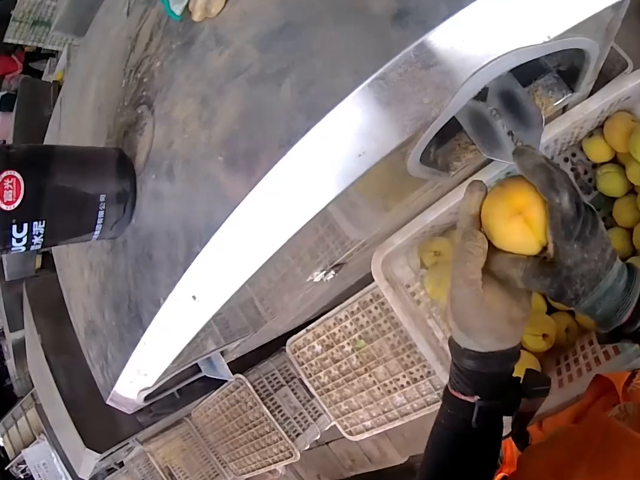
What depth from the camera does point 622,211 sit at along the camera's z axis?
50.2 cm

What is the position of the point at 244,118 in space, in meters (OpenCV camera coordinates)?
(-0.062, -0.091, 0.270)

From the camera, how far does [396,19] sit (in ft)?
0.649

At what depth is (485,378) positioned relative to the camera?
0.967 feet

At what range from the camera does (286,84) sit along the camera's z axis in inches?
9.72

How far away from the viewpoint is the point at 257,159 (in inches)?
10.25

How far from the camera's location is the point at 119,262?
0.402 metres

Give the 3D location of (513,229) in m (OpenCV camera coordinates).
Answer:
(0.150, -0.010, 0.260)

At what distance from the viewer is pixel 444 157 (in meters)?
0.404

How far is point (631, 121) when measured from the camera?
42.8cm

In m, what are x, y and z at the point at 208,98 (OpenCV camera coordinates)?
(-0.104, -0.119, 0.295)

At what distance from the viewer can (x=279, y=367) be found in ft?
4.125
